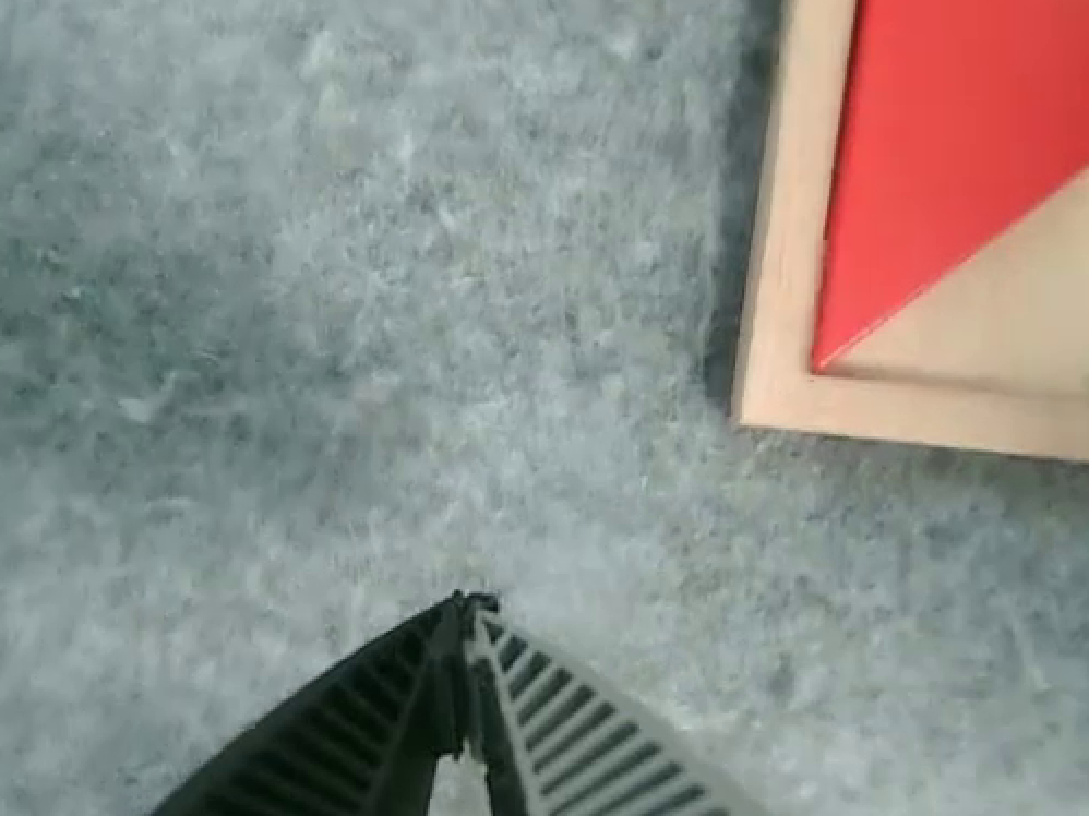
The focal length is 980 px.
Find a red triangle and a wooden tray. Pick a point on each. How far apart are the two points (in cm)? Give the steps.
Red triangle: pixel (1002, 75), depth ≈ 15.5 cm
Wooden tray: pixel (778, 396), depth ≈ 16.4 cm
Gap in the image plane ≈ 5.9 cm
Depth gap = 16.4 − 15.5 = 0.9 cm
Distance = √(gap in the image plane² + depth gap²) = √(5.9² + 0.9²) = 6.0 cm
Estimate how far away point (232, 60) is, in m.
0.170
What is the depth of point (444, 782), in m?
0.184
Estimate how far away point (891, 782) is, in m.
0.179
